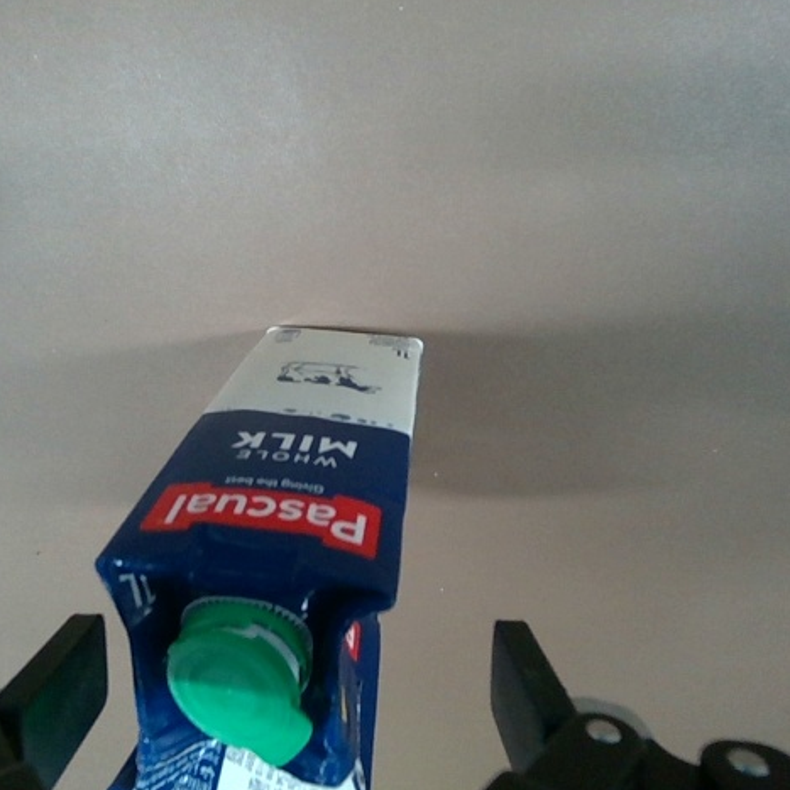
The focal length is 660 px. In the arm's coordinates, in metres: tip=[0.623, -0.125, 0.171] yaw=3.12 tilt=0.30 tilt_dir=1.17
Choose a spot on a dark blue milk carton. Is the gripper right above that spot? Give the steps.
Dark blue milk carton: at (252, 569)
Spot straight below the gripper: (300, 656)
Offset right in the picture ≈ -0.007 m
Offset up in the picture ≈ 0.034 m
Picture right, in the arm's axes = (cos(yaw), sin(yaw)) = (cos(3.12), sin(3.12)) = (-1.000, 0.022)
Picture up, in the arm's axes = (-sin(yaw), cos(yaw)) = (-0.022, -1.000)
Move = offset right × picture right + offset up × picture up = -0.007 × (-1.000, 0.022) + 0.034 × (-0.022, -1.000) = (0.006, -0.034) m
Goal = tip + move = (0.623, -0.125) + (0.006, -0.034) = (0.629, -0.159) m
Distance to move = √(0.006² + (-0.034)²) = 0.035 m
Lined up (within 0.02 m)? 0.035 ≥ 0.02, so no
